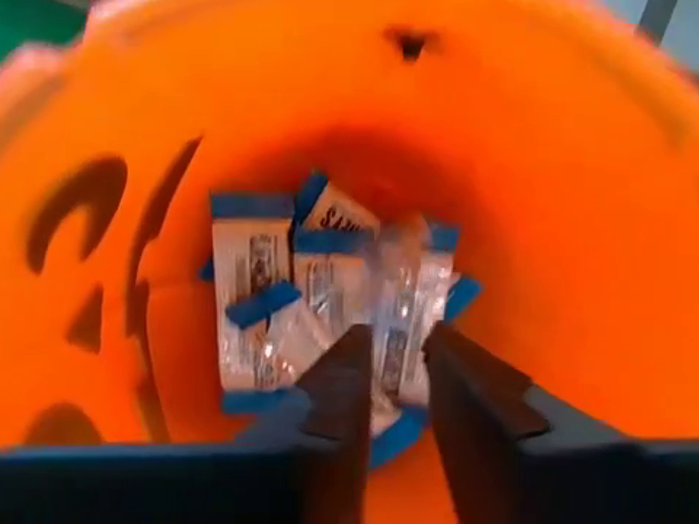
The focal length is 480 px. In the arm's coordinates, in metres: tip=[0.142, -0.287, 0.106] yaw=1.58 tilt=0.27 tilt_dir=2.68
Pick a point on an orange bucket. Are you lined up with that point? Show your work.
Orange bucket: at (494, 115)
Going straight down, the gripper lands at: (357, 281)
Error right in the picture ≈ 0.026 m
Error up in the picture ≈ 0.055 m
Picture right, in the arm's axes = (cos(yaw), sin(yaw)) = (cos(1.58), sin(1.58)) = (-0.009, 1.000)
Picture up, in the arm's axes = (-sin(yaw), cos(yaw)) = (-1.000, -0.009)
Move = error right · picture right + error up · picture up = 0.026 · (-0.009, 1.000) + 0.055 · (-1.000, -0.009) = (-0.055, 0.026) m
Target = tip + move = (0.142, -0.287) + (-0.055, 0.026) = (0.087, -0.261) m
Distance to move = √((-0.055)² + 0.026²) = 0.061 m
Lined up (within 0.02 m)? 0.061 ≥ 0.02, so no
